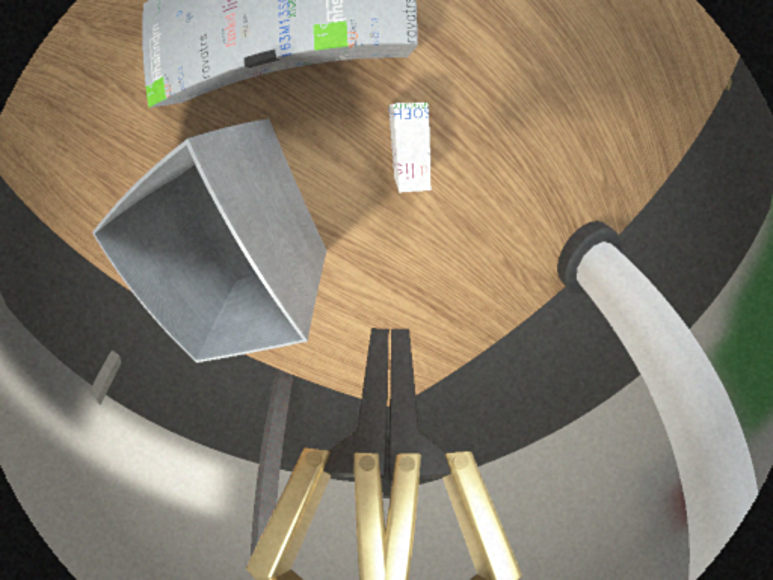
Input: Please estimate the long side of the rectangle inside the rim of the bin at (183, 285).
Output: around 11.8 cm
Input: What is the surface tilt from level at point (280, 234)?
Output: around 90°
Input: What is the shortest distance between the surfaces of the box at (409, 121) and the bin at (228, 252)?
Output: around 7.3 cm
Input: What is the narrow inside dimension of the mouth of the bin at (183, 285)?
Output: around 9.9 cm
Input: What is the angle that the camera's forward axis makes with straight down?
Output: around 39°
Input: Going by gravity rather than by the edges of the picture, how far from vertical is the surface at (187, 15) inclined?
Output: around 90°
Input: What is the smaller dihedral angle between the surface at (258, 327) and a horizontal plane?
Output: around 90°
